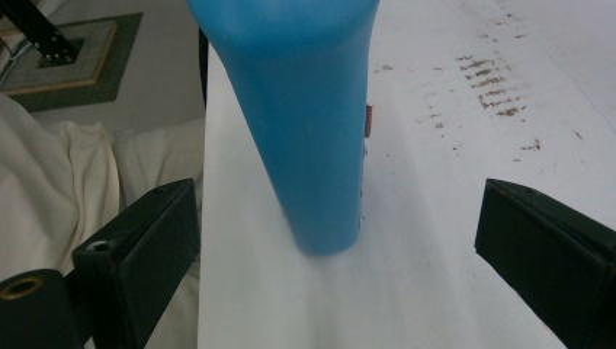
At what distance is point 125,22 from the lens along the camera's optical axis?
1490 mm

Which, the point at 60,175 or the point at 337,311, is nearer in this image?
the point at 337,311

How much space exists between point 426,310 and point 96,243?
17.3 cm

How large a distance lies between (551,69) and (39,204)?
478 millimetres

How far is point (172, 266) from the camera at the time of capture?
7.9 cm

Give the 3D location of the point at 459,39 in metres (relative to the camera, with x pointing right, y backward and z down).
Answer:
(0.141, -0.292, -0.125)

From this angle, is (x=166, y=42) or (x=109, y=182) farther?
(x=166, y=42)

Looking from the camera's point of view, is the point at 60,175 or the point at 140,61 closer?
the point at 60,175

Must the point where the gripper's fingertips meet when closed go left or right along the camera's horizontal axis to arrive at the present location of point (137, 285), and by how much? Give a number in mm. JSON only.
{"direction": "left", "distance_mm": 44}

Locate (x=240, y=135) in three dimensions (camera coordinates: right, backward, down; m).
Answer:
(-0.055, -0.261, -0.031)

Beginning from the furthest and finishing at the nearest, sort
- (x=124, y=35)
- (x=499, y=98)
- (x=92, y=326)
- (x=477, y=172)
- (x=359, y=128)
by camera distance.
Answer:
(x=124, y=35) > (x=499, y=98) > (x=477, y=172) > (x=359, y=128) > (x=92, y=326)

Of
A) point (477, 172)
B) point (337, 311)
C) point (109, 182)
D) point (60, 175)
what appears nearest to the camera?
point (337, 311)

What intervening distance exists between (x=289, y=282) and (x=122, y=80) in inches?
54.64

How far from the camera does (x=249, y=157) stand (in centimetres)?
24.8

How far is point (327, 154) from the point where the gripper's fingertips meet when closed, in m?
0.01

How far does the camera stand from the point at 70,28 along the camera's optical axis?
146.7 cm

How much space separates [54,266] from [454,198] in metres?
0.35

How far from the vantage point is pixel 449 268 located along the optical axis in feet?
0.62

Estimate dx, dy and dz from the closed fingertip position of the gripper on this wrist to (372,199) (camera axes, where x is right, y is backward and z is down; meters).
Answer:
(0.036, -0.106, 0.011)

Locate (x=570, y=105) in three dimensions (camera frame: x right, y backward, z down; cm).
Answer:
(20.2, -24.1, -5.3)

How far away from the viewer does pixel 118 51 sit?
1.38m

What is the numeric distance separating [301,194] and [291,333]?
100mm

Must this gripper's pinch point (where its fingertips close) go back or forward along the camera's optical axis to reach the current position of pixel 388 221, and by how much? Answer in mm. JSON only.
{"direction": "forward", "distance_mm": 97}

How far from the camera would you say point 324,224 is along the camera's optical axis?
154 millimetres

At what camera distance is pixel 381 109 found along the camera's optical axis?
0.849ft

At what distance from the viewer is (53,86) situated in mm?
1275

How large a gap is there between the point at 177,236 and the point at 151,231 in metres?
0.01
